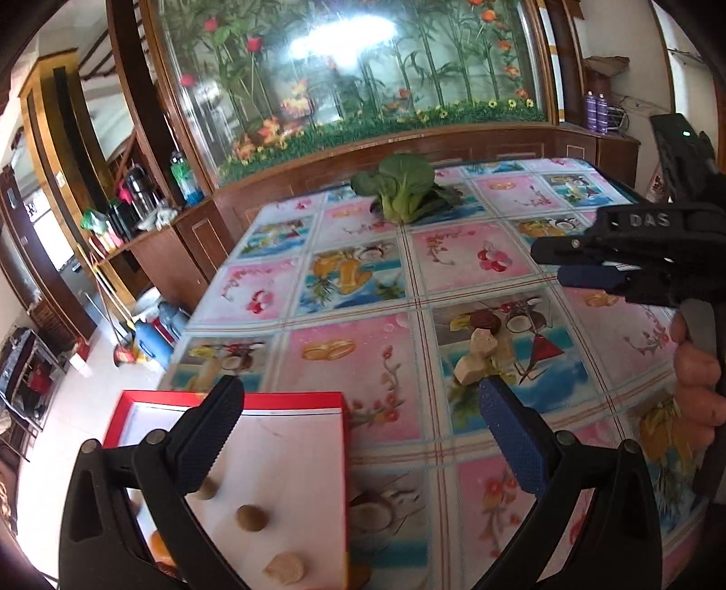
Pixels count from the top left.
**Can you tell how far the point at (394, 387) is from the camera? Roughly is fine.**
21 cm.

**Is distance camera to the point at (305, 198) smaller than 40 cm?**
Nope.

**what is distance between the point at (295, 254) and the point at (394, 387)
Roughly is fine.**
26 cm.

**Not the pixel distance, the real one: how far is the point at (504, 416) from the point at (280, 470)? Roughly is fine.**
16 cm.

